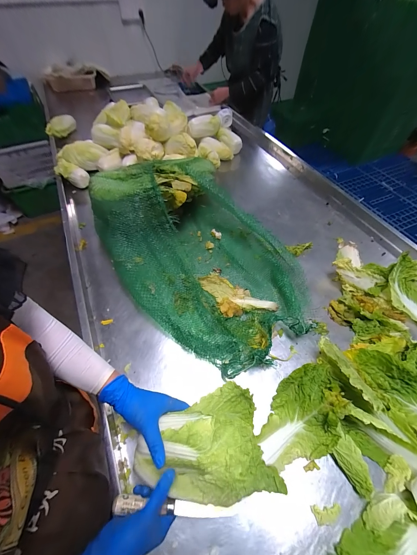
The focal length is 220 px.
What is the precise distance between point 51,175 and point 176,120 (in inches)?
54.81

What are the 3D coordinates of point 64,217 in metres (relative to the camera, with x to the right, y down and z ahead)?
(-0.551, -0.228, 0.864)

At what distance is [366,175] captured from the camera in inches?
79.83

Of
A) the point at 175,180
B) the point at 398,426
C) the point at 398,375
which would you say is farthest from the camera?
the point at 175,180

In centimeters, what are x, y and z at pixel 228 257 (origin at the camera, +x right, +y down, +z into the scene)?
(6.8, -6.8, 78.0)

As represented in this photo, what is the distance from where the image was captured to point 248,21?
3.570ft

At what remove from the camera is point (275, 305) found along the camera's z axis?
0.680m

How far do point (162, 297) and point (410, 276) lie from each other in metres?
0.743

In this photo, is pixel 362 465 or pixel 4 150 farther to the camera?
pixel 4 150

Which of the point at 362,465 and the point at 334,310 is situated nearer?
the point at 362,465

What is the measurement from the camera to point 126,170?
29.37 inches

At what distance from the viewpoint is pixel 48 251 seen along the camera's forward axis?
1.967 meters

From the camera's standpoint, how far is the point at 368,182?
1.994 m

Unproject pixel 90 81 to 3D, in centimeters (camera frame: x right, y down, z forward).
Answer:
(-90.7, -150.4, 178.9)

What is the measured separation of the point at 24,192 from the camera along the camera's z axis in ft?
6.297

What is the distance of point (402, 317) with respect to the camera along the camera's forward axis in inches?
25.64

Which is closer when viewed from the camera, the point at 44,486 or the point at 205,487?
the point at 44,486

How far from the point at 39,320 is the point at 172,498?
14.15 inches

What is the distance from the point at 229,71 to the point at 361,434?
1977 mm

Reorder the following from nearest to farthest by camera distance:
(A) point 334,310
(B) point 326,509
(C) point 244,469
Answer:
(C) point 244,469
(B) point 326,509
(A) point 334,310

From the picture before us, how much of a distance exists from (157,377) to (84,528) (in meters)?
0.290

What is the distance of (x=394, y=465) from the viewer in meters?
0.449

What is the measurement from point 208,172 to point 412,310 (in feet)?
2.582
